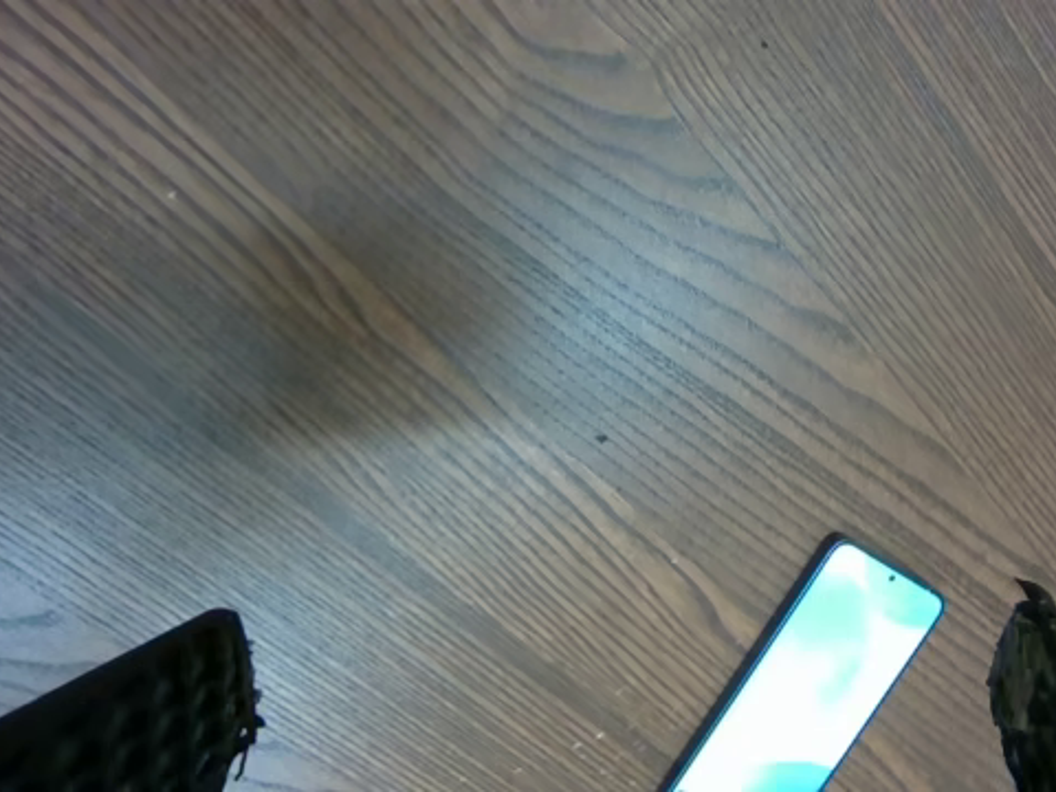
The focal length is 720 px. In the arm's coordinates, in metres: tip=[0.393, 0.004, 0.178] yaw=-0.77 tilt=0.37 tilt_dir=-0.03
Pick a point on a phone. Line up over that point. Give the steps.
Phone: pixel (848, 630)
Spot straight below the gripper: (464, 384)
Gap right in the picture ~ 0.173 m
Gap up in the picture ~ -0.122 m
Picture right, in the arm's axes = (cos(yaw), sin(yaw)) = (cos(-0.77), sin(-0.77)) = (0.718, -0.696)
Picture up, in the arm's axes = (-sin(yaw), cos(yaw)) = (0.696, 0.718)
Move = gap right * picture right + gap up * picture up = 0.173 * (0.718, -0.696) + (-0.122) * (0.696, 0.718) = (0.039, -0.208) m
Goal = tip + move = (0.393, 0.004) + (0.039, -0.208) = (0.432, -0.204) m
Length of the move = sqrt(0.039**2 + (-0.208)**2) = 0.212 m
Already lined up (within 0.02 m)? 0.212 >= 0.02, so no
